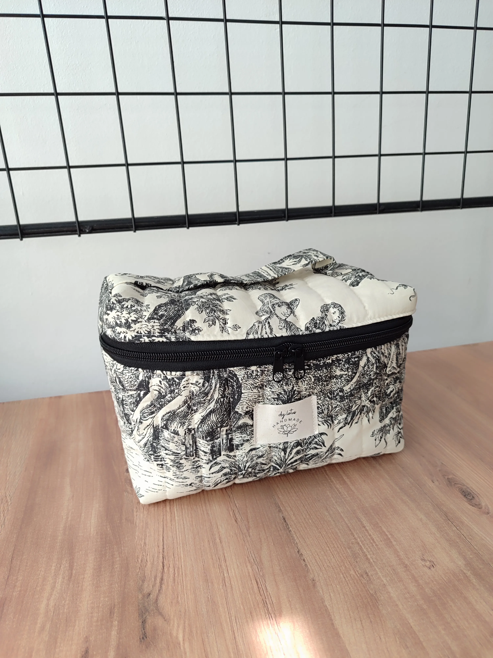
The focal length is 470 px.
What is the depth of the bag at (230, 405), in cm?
39.9
